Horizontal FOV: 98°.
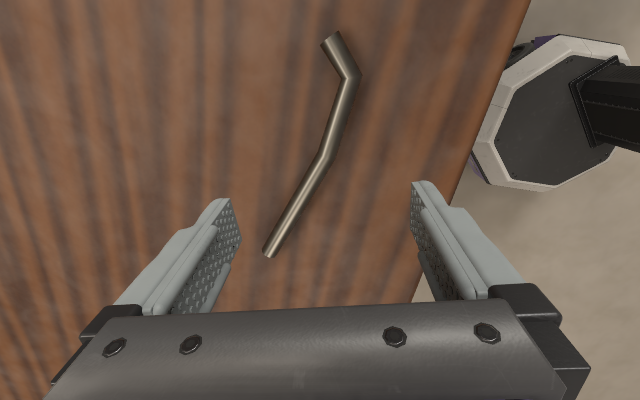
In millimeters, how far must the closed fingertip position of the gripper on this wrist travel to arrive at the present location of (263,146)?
227

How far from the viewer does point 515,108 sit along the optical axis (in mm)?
887

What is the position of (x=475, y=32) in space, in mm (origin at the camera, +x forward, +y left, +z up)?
(293, -162, 174)

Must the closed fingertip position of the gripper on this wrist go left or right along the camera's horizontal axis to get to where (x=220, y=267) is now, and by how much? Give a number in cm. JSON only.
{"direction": "left", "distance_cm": 4.8}

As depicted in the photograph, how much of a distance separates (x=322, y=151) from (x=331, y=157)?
0.01m

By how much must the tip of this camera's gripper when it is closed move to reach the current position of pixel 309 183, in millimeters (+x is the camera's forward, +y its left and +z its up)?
(198, 14, 27)

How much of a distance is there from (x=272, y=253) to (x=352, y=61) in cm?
26.6

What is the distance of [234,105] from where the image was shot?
335mm

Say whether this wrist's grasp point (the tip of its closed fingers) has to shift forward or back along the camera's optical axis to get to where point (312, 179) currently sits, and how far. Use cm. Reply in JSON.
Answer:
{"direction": "forward", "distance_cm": 19.5}

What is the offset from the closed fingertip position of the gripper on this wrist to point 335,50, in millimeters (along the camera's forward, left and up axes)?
(132, -15, 158)

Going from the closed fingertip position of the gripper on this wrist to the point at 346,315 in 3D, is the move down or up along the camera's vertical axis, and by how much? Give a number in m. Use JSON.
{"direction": "down", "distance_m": 0.019}

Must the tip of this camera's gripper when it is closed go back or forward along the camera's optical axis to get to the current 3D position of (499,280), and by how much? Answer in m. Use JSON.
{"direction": "back", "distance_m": 0.075}

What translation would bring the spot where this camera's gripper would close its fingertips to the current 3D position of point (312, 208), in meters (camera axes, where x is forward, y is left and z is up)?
(0.239, 0.011, -0.005)

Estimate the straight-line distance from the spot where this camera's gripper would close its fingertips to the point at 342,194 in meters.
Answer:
0.23

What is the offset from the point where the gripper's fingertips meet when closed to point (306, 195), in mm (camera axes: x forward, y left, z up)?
(205, 18, 13)

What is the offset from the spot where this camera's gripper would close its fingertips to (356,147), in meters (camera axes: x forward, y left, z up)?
(0.198, -0.045, 0.072)

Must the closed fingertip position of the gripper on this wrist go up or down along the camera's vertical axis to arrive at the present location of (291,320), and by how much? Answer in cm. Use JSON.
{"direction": "down", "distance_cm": 2.0}

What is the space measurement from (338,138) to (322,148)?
0.02m

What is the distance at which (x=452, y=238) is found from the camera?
9.8 cm

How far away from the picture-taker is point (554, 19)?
3.236 feet
